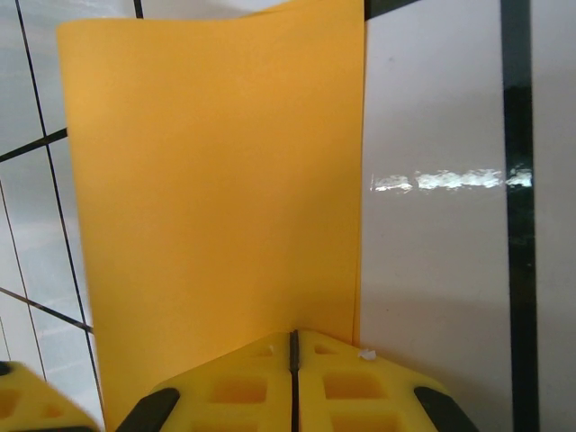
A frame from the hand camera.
<question>How far back is point (174, 263) relative to point (427, 259), as seen by the camera? No need to be exact.</question>
<answer>I'd say 4 cm.</answer>
<question>the depth at the paper at (216, 180)? No need to be exact.</question>
<answer>That's 9 cm.</answer>
<question>What's the depth of point (489, 139) in this frame? No need to be exact.</question>
<answer>Around 6 cm.</answer>
<question>Which one's further back, point (70, 343) or point (513, 283)?</question>
<answer>I think point (70, 343).</answer>
<question>How far back from the lens is point (308, 34)? No need to be exact.</question>
<answer>I'd estimate 7 cm.</answer>
